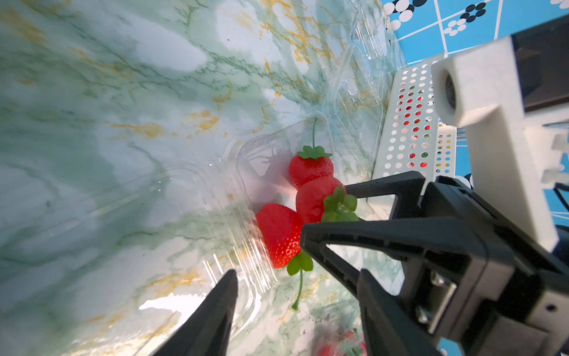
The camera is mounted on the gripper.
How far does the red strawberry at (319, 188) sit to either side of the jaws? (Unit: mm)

17 mm to the right

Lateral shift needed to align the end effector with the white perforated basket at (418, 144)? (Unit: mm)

186 mm to the right

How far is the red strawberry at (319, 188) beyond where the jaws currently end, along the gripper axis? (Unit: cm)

5.4 cm

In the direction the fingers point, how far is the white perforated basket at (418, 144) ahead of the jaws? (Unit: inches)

8.6 in

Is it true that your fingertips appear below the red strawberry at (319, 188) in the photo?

yes

